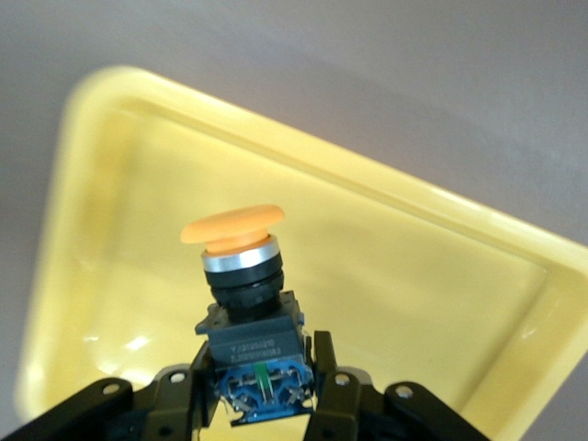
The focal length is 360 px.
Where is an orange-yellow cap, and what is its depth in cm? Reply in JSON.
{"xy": [230, 231], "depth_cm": 12.1}
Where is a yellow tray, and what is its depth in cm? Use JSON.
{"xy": [437, 291], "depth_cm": 24.1}
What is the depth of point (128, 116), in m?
0.200
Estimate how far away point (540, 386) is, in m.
0.231
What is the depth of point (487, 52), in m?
0.198
